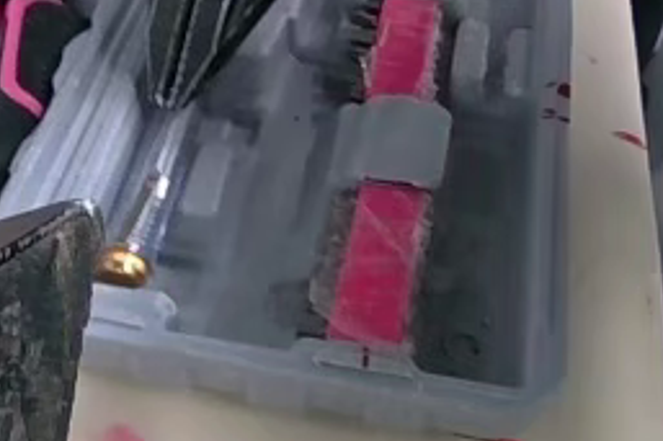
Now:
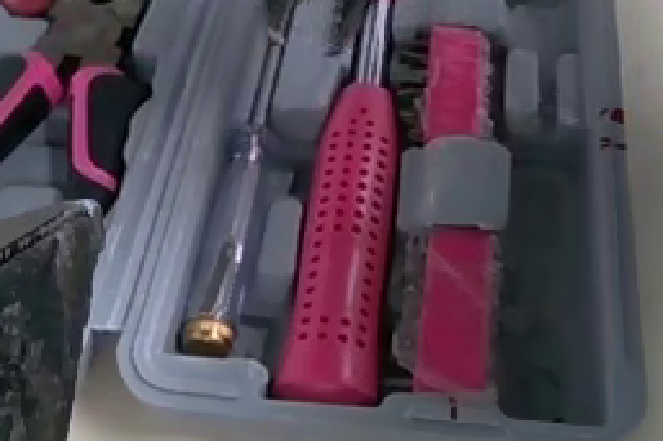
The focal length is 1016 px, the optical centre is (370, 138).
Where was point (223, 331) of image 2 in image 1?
[136, 264]
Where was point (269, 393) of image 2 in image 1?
[175, 326]
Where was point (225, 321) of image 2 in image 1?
[140, 255]
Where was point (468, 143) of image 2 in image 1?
[409, 103]
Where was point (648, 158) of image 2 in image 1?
[592, 141]
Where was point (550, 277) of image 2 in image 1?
[481, 243]
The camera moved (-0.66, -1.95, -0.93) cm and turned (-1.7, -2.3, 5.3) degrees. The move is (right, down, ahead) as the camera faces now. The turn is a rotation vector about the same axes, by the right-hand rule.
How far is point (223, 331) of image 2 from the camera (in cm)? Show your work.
Same point in image 1: (136, 264)
Lens distortion: small
With the camera's turn undone = (136, 264) rotated by (1.7, 2.3, -5.3) degrees = (190, 252)
Disparity in y = 252 − 331 = -79 px
Pixels from centre = 252 − 138 = 114 px
Depth = (focal length × move down − pixels from centre × move ahead) / disparity = (1016 × (-1.95) − 114 × (-0.93)) / (-79) = (-1981.2 − (-106.02)) / (-79) = -1875.18 / (-79) = 23.7 cm
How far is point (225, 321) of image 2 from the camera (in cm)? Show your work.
Same point in image 1: (140, 255)
Lens distortion: small
With the camera's turn undone = (140, 255) rotated by (1.7, 2.3, -5.3) degrees = (193, 242)
Disparity in y = 242 − 321 = -79 px
Pixels from centre = 242 − 138 = 104 px
Depth = (focal length × move down − pixels from centre × move ahead) / disparity = (1016 × (-1.95) − 104 × (-0.93)) / (-79) = (-1981.2 − (-96.72)) / (-79) = -1884.48 / (-79) = 23.9 cm
